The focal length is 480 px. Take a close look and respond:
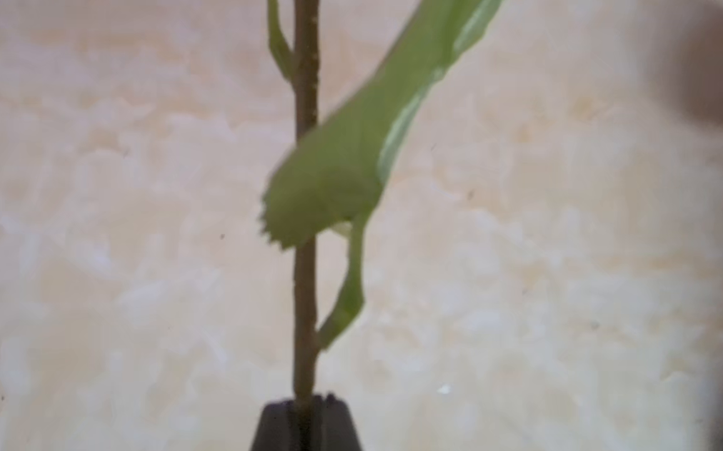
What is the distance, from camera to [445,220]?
291 millimetres

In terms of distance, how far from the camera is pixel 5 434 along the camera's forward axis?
0.712 ft

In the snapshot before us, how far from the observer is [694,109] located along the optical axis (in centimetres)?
35.2

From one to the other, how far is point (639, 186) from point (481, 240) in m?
0.117

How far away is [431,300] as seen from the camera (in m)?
0.284

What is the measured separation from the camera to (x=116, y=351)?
0.233 m

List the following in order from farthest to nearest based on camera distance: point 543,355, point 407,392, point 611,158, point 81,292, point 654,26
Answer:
point 654,26 > point 611,158 > point 543,355 > point 407,392 > point 81,292

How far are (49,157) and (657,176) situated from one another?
367 millimetres

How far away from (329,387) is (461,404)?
0.240 ft

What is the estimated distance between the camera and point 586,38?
33.5 cm

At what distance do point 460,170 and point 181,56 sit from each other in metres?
0.176

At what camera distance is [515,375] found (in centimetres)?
29.3

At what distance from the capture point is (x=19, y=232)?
22.5 cm

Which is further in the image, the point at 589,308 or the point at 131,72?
the point at 589,308

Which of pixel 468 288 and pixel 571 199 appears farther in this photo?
pixel 571 199

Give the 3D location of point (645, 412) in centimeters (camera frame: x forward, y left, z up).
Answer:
(31.3, -15.8, -9.6)

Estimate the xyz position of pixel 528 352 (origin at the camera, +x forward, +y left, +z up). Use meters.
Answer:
(0.297, -0.091, -0.064)

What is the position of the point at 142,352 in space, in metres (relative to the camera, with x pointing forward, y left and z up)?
(0.237, 0.110, -0.058)

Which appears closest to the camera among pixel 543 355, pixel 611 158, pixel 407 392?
pixel 407 392

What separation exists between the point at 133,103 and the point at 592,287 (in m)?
0.284

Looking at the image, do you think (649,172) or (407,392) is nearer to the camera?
(407,392)

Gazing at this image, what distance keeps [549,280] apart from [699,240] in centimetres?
11.0

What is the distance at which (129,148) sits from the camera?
0.798 ft
